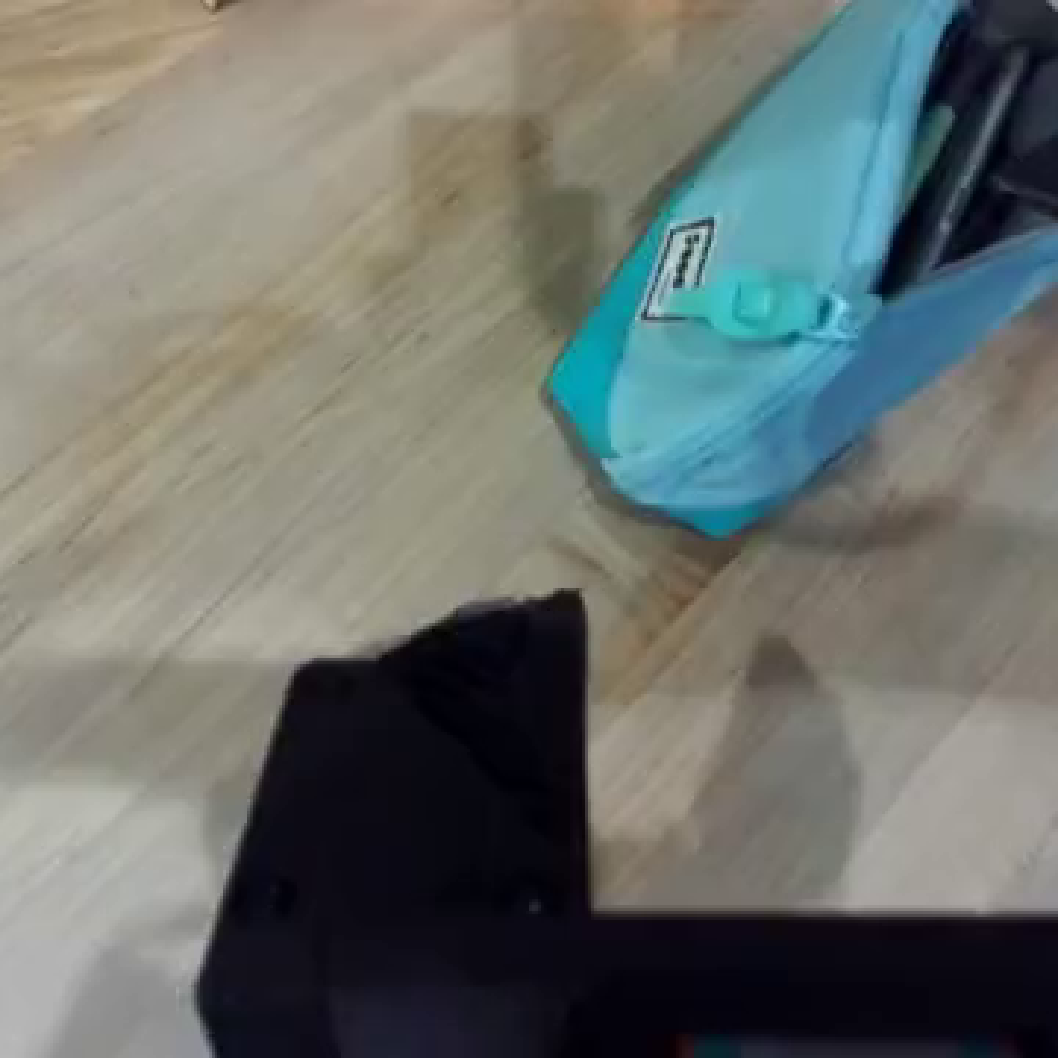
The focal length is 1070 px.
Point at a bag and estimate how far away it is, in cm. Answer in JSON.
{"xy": [739, 357], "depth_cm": 27.7}
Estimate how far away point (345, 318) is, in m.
0.32
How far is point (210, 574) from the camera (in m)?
0.30
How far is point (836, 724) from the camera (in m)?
0.34
